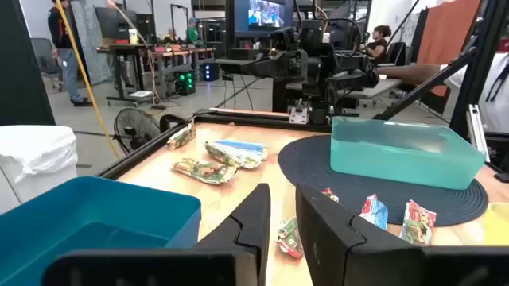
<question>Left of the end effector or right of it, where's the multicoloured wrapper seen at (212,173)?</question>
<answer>Left</answer>
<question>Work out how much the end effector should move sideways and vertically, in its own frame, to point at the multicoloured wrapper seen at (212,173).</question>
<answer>Left 9.1 centimeters, then down 15.1 centimeters</answer>
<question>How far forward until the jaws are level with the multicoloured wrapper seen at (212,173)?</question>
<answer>About 32.4 centimeters</answer>
